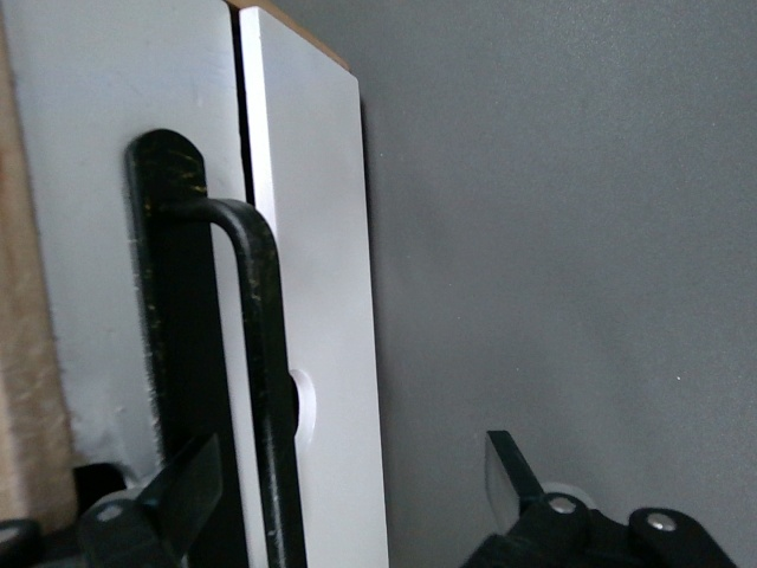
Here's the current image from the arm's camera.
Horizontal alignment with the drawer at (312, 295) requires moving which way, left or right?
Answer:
left
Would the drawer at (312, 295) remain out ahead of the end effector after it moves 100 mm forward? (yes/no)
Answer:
no
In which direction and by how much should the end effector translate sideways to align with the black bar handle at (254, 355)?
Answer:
left 0.026 m
